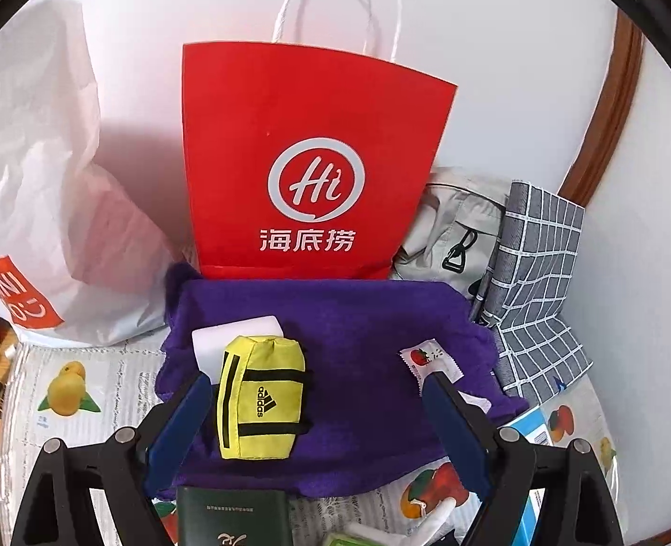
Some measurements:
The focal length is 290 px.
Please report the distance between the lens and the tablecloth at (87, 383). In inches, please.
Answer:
Around 7.9 in.
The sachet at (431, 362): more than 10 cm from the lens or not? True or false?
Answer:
True.
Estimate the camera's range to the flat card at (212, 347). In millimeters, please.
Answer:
Around 222 mm.
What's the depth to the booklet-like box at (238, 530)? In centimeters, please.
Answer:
Around 12.2 cm.
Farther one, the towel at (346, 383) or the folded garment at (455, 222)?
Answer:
The folded garment.
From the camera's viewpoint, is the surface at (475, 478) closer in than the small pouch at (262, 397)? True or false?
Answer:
True.
